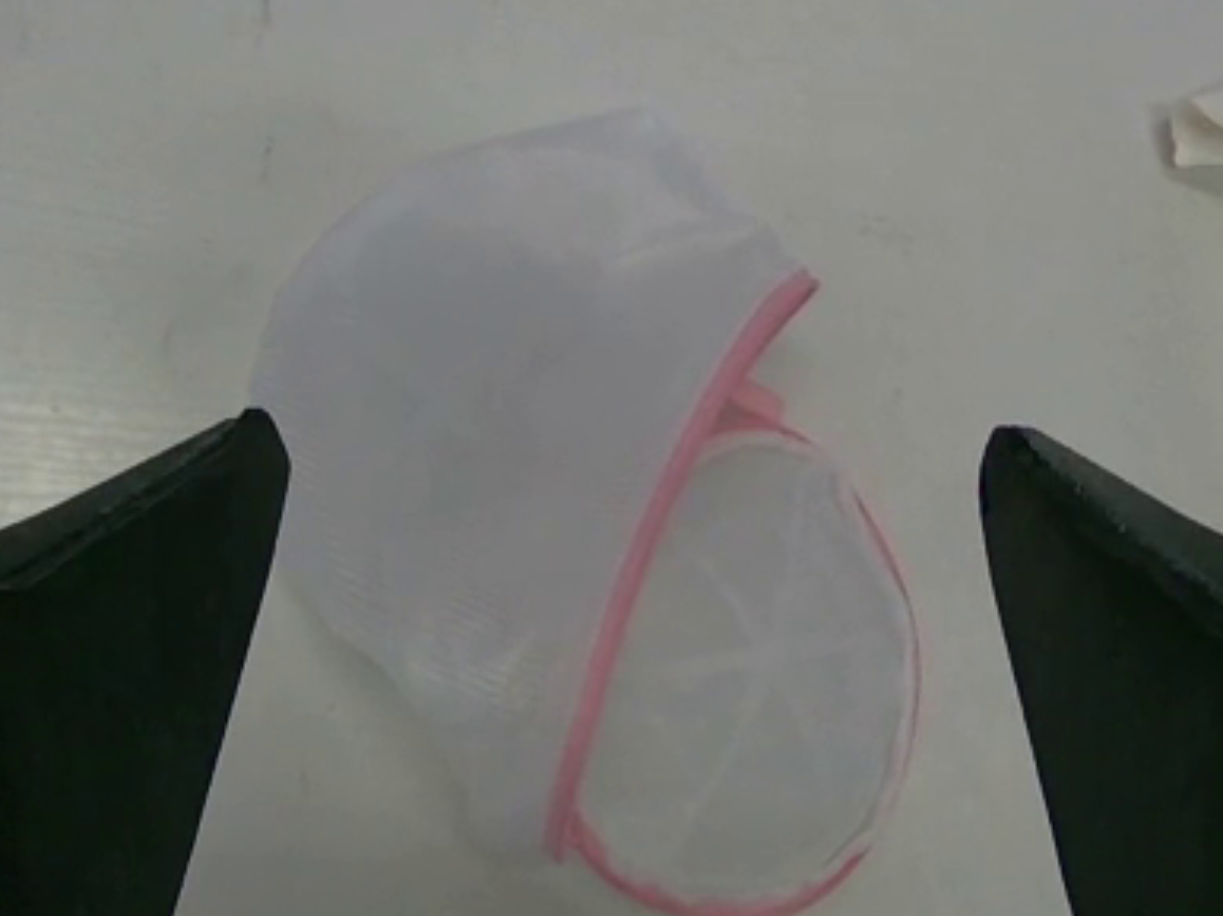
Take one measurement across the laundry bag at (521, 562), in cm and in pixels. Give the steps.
Real span ≈ 18.9 cm
Edge pixels: (321, 622), (837, 470)
Apparent span = √((837 − 321)² + (622 − 470)²) = 538 px
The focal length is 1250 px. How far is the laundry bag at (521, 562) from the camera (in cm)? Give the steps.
Depth = focal length × real span / apparent span = 1250 × 18.9 / 538 = 43.9 cm
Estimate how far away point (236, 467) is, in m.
0.134
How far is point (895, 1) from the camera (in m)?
0.534
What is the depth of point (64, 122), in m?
0.385
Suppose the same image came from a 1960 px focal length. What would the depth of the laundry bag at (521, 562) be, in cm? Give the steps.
Depth = focal length × real span / apparent span = 1960 × 18.9 / 538 = 68.9 cm
